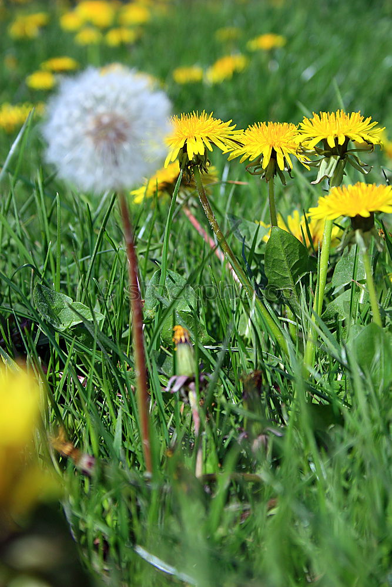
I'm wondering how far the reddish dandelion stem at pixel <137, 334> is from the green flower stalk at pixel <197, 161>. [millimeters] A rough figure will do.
99
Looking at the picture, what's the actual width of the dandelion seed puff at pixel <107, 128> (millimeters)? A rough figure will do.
45
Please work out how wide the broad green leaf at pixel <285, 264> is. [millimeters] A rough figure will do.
21
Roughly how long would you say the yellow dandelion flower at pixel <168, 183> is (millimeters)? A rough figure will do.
47
